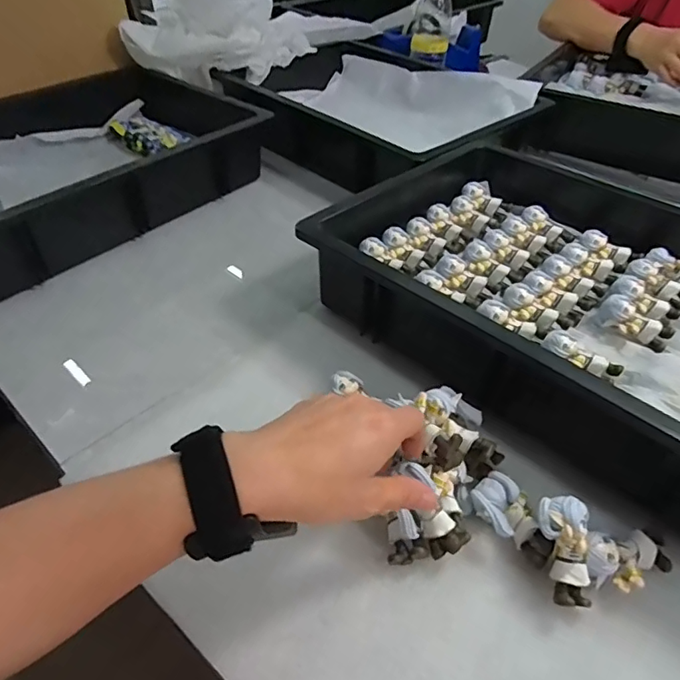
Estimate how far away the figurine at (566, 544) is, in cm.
31.4
